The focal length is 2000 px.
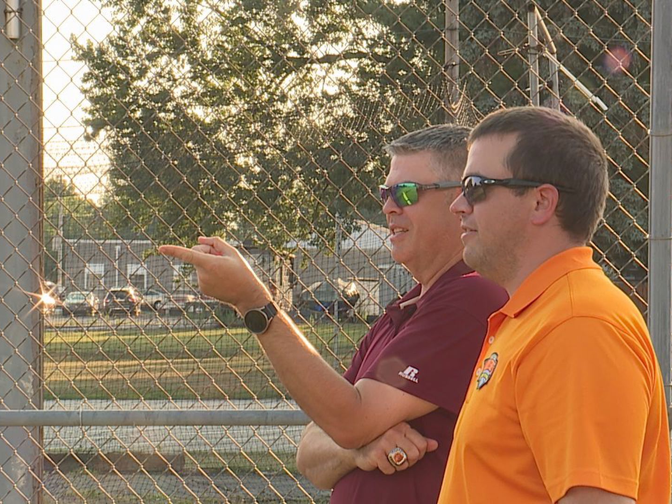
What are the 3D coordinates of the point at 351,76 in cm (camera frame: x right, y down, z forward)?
(10, -121, 1381)

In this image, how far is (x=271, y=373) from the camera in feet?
72.7

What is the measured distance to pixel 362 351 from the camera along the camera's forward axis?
580cm

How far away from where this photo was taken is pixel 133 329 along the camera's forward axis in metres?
13.9

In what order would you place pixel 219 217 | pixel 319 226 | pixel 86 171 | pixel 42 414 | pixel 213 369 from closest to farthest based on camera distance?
1. pixel 42 414
2. pixel 86 171
3. pixel 219 217
4. pixel 319 226
5. pixel 213 369

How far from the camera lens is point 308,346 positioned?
5.02m

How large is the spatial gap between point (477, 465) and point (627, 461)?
432mm

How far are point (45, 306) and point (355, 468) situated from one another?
3.16m

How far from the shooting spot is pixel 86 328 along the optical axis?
1110 centimetres

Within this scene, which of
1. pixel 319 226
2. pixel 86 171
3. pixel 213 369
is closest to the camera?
pixel 86 171

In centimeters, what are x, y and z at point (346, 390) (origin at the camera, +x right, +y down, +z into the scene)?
(2, 33, 483)

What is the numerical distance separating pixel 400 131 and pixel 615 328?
991 centimetres

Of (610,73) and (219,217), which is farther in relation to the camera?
(610,73)

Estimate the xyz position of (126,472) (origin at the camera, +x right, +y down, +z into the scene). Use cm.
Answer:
(-221, 233, 2117)

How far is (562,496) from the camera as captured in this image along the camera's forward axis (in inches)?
128

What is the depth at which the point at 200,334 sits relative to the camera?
1162 cm

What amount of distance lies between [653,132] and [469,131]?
1169 mm

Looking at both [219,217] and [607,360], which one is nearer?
[607,360]

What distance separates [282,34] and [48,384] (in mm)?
13505

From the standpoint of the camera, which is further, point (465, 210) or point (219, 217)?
point (219, 217)

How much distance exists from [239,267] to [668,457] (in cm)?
155

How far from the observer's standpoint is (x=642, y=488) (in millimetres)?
3701

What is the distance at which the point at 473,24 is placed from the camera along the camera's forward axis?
127ft
